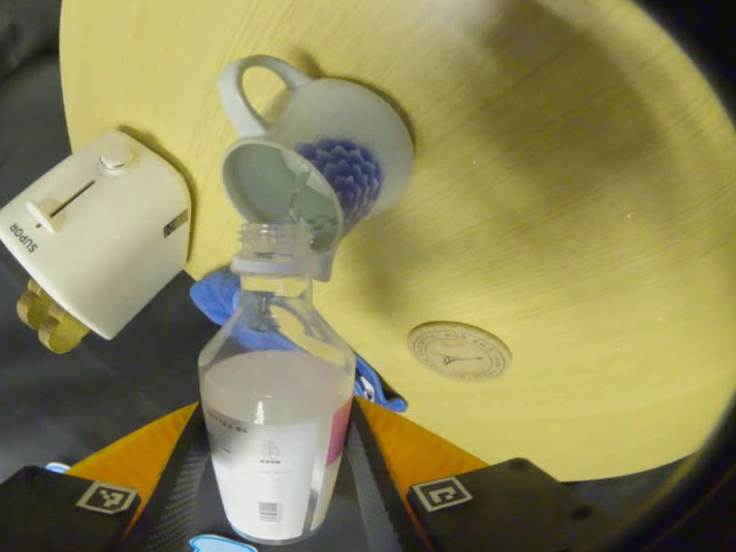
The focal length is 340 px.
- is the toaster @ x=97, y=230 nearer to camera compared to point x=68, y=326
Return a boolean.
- True
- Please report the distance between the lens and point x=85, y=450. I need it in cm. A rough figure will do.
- About 25 cm
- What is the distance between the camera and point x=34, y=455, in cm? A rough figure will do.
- About 20 cm
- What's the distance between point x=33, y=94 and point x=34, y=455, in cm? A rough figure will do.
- About 69 cm
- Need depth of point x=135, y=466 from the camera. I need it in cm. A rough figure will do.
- About 7 cm
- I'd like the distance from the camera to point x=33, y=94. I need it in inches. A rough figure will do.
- About 10 in
